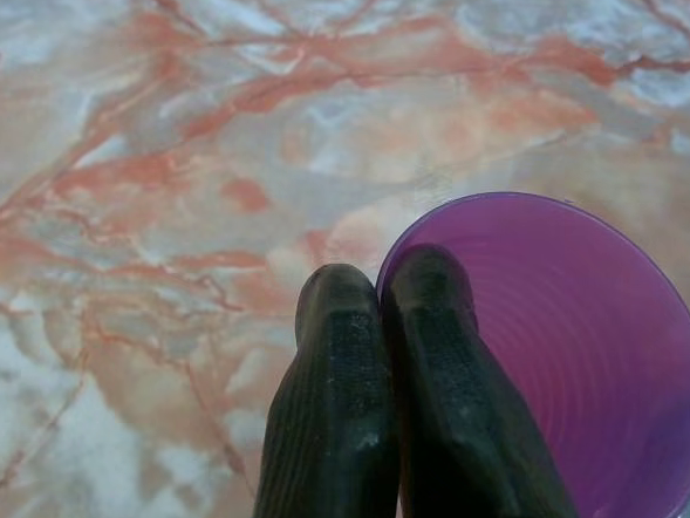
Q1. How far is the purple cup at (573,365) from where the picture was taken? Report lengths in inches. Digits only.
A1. 4.9

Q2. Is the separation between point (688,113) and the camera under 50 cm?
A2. Yep.

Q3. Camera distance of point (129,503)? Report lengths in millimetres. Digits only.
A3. 173

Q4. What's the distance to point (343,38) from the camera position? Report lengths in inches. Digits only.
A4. 12.9

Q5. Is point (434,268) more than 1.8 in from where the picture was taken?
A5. Yep.

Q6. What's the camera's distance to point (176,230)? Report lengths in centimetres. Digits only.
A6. 23.5

